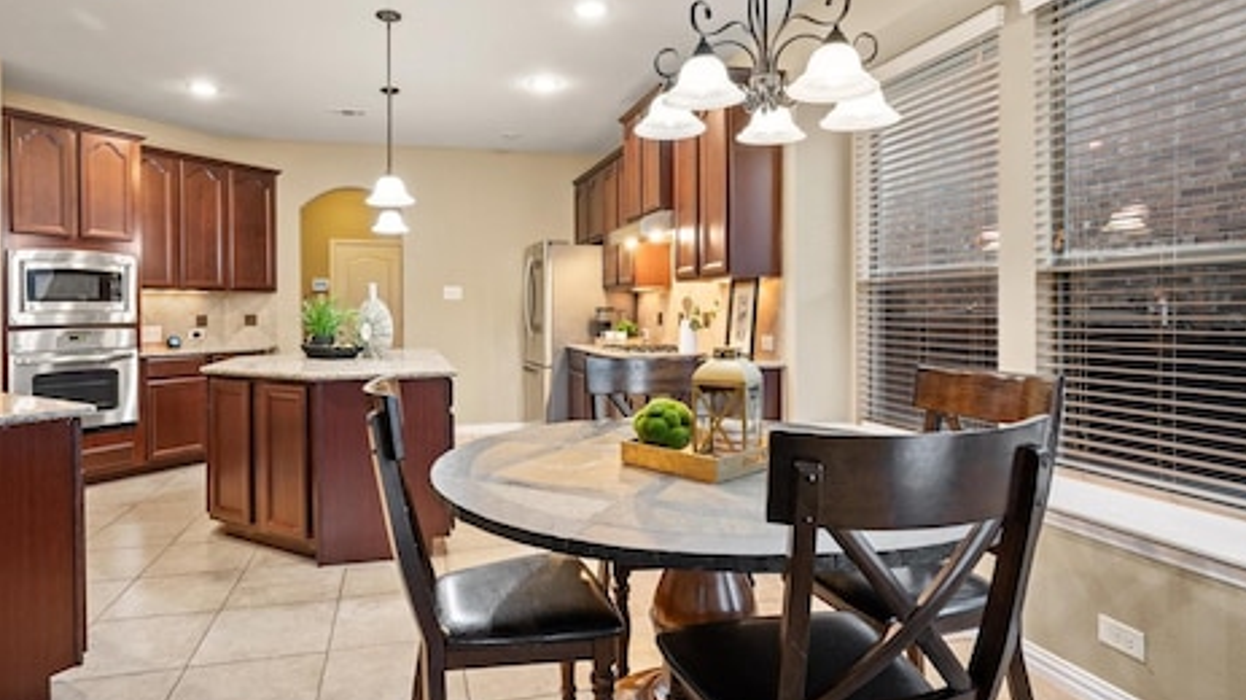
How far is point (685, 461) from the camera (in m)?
1.744
